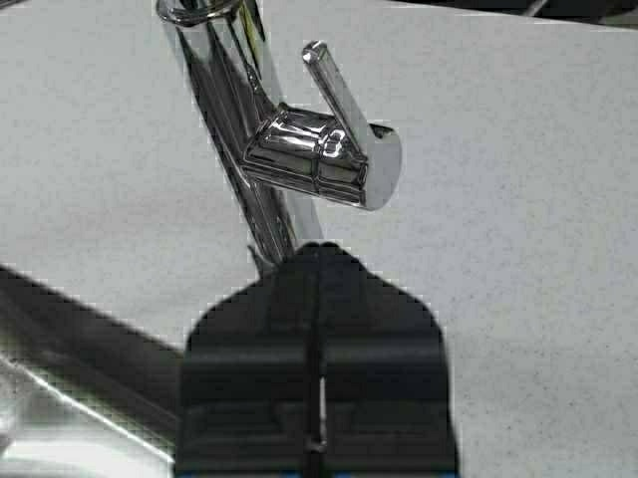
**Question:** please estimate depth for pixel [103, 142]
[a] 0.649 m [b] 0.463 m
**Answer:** [a]

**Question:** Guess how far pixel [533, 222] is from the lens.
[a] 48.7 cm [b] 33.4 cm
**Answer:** [a]

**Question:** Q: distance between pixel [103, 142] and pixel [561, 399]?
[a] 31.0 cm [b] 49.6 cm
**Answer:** [b]

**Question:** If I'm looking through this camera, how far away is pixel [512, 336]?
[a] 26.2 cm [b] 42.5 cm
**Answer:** [b]

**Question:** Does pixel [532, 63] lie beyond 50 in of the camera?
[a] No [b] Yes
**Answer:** [a]

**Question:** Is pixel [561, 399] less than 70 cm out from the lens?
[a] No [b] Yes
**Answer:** [b]

